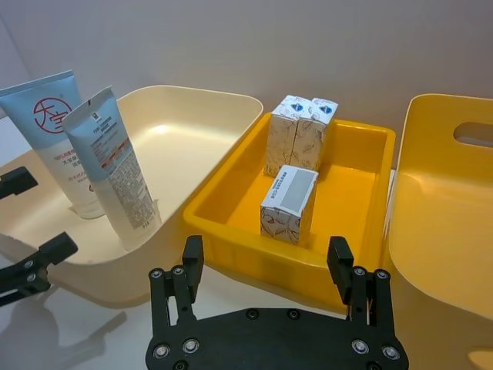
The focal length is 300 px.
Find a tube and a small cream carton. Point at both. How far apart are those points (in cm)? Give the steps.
Tube: at (36, 105), depth ≈ 31.1 cm
Small cream carton: at (286, 208), depth ≈ 24.4 cm
Offset in the image plane ≈ 27.0 cm
Depth offset = 31.1 − 24.4 = 6.7 cm
Straight-line distance = √(offset in the image plane² + depth offset²) = √(27.0² + 6.7²) = 27.8 cm
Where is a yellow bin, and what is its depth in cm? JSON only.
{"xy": [223, 212], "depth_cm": 36.1}
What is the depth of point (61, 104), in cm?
32.7
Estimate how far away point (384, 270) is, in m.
0.147
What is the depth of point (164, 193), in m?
0.429
